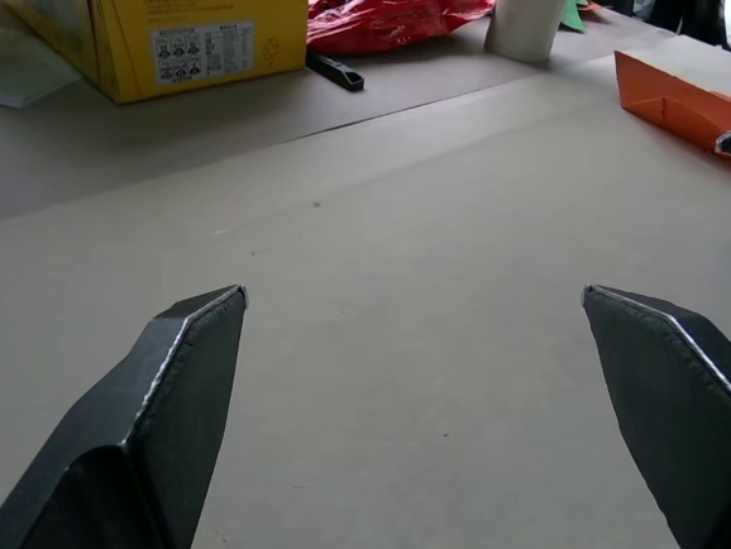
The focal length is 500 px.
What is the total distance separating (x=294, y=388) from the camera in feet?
0.564

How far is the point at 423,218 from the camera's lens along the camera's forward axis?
0.253 metres

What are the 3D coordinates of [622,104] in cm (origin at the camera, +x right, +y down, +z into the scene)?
(20.9, -13.9, 39.7)

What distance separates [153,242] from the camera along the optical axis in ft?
0.716

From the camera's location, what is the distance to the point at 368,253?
0.228 m

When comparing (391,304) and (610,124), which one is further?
(610,124)

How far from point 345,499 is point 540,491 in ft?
0.200

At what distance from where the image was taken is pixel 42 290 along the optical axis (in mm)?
191

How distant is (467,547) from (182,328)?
0.109 meters

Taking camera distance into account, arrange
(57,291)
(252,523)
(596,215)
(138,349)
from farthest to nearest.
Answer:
1. (596,215)
2. (57,291)
3. (252,523)
4. (138,349)

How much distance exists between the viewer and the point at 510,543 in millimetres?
141

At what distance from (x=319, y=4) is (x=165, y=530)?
40.6cm

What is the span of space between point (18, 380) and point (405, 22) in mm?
376

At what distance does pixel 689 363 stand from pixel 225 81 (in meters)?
0.331

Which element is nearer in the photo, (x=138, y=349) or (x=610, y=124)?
(x=138, y=349)

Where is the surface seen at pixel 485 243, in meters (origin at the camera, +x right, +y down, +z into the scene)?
(0.059, -0.015, 0.243)

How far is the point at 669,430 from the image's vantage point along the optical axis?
0.240 feet

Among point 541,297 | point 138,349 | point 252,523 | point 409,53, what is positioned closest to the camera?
point 138,349

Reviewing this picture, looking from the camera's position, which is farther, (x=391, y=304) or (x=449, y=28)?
(x=449, y=28)

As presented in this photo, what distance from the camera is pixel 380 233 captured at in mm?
241

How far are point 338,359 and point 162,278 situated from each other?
0.080 m

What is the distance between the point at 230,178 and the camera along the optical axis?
261 mm

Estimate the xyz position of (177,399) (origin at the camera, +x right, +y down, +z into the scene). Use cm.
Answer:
(-2.6, 1.7, 7.0)
